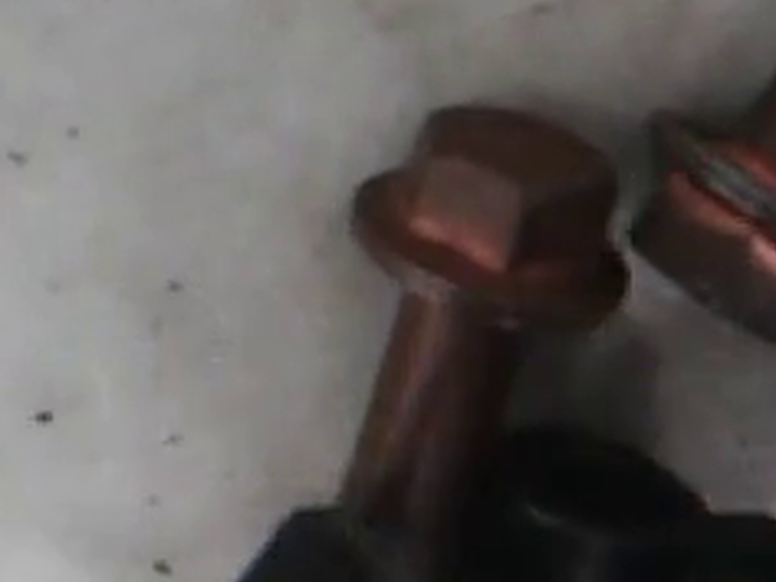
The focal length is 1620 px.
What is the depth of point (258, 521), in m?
0.132
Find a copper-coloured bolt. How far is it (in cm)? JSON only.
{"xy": [488, 221], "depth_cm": 10.7}
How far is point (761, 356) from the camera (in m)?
0.131
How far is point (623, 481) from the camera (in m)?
0.125
